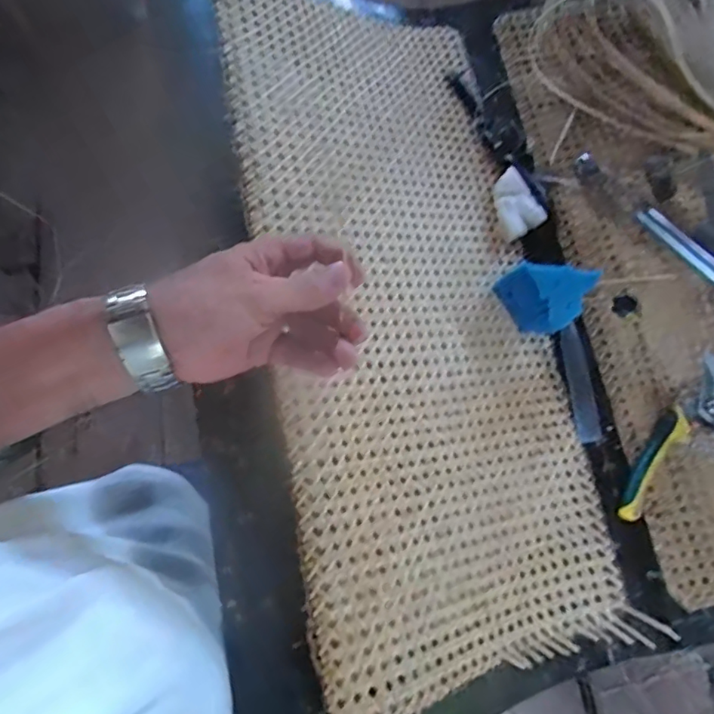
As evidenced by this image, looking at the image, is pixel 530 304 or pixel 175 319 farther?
pixel 530 304

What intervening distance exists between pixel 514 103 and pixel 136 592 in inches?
24.59

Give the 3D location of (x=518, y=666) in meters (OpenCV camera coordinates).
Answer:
(0.138, 0.265, 0.463)

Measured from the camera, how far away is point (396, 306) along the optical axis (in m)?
0.505

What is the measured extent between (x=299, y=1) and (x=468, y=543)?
1.864 ft

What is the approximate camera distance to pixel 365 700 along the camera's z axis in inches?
14.98

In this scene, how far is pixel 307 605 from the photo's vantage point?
39.0 cm

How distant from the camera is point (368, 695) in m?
0.382

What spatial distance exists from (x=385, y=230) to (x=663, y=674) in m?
1.162

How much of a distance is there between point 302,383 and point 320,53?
363 mm

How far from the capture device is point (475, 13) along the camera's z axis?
26.53 inches

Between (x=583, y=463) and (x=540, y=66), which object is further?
(x=540, y=66)

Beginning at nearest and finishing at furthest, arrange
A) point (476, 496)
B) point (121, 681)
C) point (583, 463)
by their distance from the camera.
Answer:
1. point (121, 681)
2. point (476, 496)
3. point (583, 463)

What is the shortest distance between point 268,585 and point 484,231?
0.410 metres

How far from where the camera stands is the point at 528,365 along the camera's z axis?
55.0 centimetres

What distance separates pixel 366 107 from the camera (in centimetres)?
56.9

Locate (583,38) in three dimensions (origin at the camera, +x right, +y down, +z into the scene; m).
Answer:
(0.270, -0.380, 0.649)

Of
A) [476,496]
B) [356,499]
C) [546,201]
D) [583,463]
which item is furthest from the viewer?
[546,201]

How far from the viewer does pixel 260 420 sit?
425 mm

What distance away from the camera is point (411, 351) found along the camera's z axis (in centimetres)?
49.5

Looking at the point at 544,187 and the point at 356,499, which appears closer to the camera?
the point at 356,499

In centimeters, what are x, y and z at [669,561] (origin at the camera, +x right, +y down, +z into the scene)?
(29.5, 19.4, 51.2)

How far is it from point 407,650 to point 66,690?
241mm
